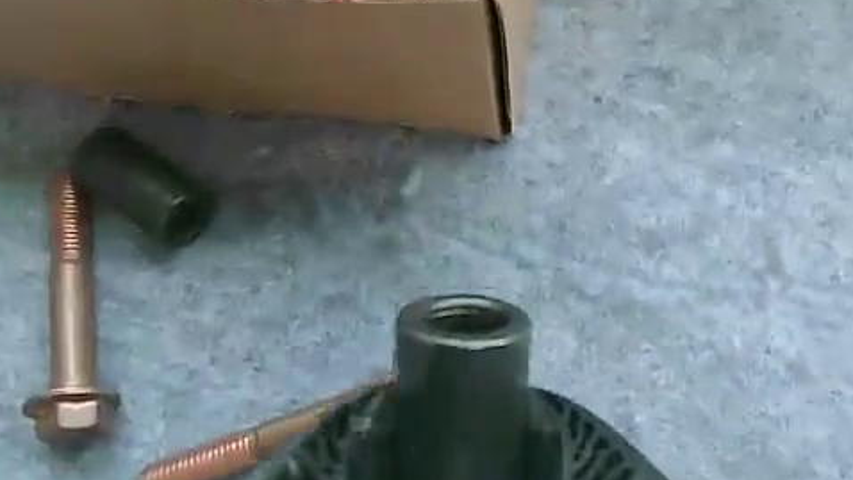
What size is the loose sleeve @ (141, 186) along its longest edge? Report lengths in centimetres. Round it.

Best guess, 4 centimeters.

How wide must the gripper open to fit around the loose sleeve @ (141, 186)? Report lengths in centimetres. Round it.

Looks like 2 centimeters.

Given the loose sleeve @ (141, 186) and the held sleeve @ (457, 370), return the one closer to the camera.

The held sleeve.

How far off is the copper-coloured slanted bolt @ (241, 450) from whoever took this picture? Report lengths in centimetres. Round it.

Estimated at 19 centimeters.

Depth reading at the cardboard box @ (241, 54)? Report lengths in centimetres. Round it.

I'd say 19 centimeters.

